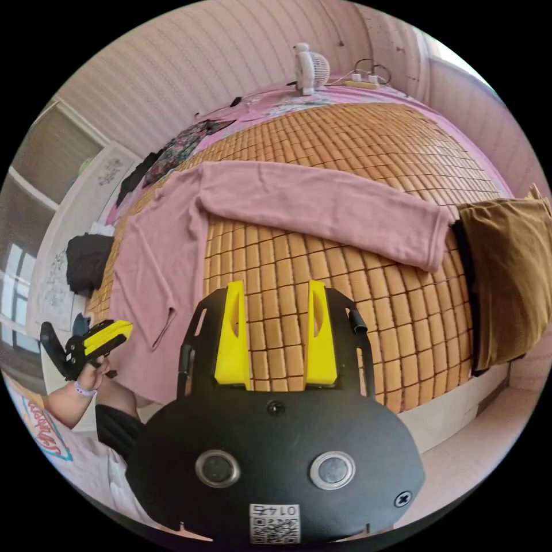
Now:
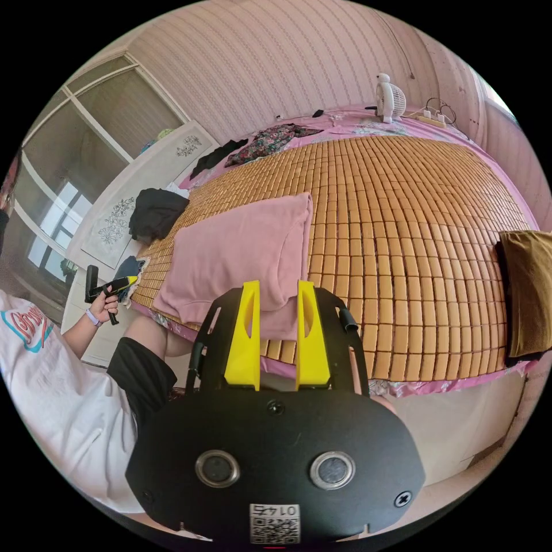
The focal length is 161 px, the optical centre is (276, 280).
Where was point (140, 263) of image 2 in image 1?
[87, 321]
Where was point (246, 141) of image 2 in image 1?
[162, 151]
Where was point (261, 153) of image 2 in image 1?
[172, 164]
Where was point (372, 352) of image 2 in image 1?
hidden
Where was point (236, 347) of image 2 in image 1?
moved
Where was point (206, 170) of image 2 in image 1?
[129, 194]
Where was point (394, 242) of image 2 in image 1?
[306, 264]
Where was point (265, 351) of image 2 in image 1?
hidden
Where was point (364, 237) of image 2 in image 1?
[266, 265]
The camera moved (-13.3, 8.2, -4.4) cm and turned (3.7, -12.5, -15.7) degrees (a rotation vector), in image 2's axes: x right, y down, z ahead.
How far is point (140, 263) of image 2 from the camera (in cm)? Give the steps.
Same point in image 1: (87, 321)
Lens distortion: too large to triangulate
Estimated depth ≈ 76.2 cm
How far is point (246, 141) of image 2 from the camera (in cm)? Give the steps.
Same point in image 1: (162, 151)
Lens distortion: too large to triangulate
Estimated depth ≈ 116.5 cm
